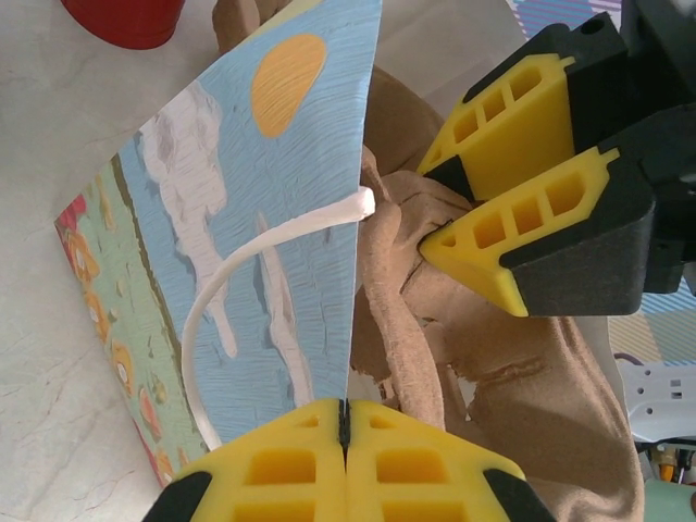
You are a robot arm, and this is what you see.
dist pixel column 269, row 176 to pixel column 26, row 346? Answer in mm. 249
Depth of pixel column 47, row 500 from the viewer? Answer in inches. 10.2
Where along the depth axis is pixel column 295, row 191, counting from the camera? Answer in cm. 10.8
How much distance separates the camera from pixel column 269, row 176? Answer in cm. 11.6
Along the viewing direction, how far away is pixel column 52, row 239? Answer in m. 0.290
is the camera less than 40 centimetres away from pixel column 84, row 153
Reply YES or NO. YES
